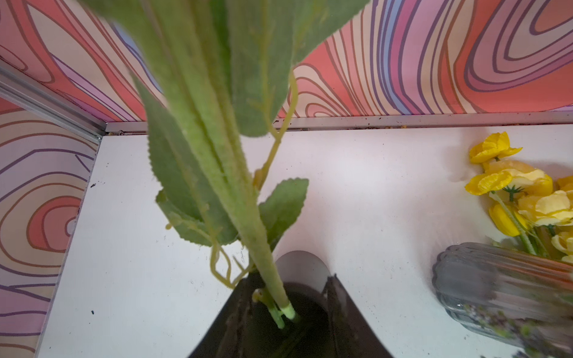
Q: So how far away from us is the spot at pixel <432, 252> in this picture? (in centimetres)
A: 30.5 centimetres
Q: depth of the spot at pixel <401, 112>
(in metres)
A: 0.382 metres
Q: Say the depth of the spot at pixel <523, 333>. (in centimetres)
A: 19.3 centimetres
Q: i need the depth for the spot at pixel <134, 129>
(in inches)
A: 16.6 inches
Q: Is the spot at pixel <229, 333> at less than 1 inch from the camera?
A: no
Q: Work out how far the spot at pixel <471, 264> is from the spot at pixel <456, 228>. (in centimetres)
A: 9.0 centimetres
